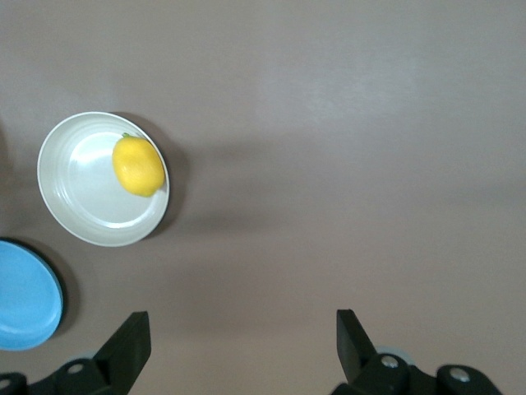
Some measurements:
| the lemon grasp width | 60mm |
